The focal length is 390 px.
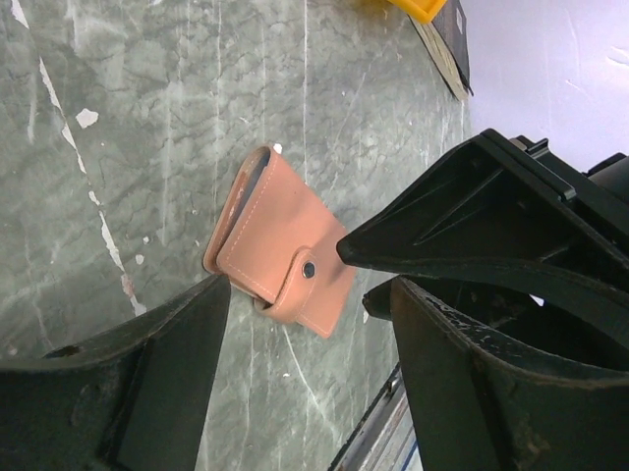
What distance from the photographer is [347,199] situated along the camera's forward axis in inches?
11.93

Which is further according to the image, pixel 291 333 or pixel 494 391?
pixel 291 333

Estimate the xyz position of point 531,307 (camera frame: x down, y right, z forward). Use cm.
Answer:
(3.5, 10.8, 18.9)

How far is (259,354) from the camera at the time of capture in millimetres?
222

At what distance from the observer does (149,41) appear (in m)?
0.172

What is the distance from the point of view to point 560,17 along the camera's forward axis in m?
0.539

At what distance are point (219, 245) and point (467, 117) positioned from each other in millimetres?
527

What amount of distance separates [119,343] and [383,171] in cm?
30.6

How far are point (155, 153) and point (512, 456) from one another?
16.9cm

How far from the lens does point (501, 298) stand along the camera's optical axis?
0.644 ft

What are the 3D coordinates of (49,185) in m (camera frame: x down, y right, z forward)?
(-0.019, -0.096, 0.139)

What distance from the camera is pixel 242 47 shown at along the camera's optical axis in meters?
0.217

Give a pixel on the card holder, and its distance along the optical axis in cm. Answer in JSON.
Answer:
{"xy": [280, 250], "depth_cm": 20.6}

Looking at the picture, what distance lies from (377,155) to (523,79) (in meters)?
0.398

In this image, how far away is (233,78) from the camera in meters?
0.211

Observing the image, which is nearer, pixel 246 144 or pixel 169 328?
pixel 169 328

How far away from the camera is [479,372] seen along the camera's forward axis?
0.080m

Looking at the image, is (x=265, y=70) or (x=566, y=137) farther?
(x=566, y=137)
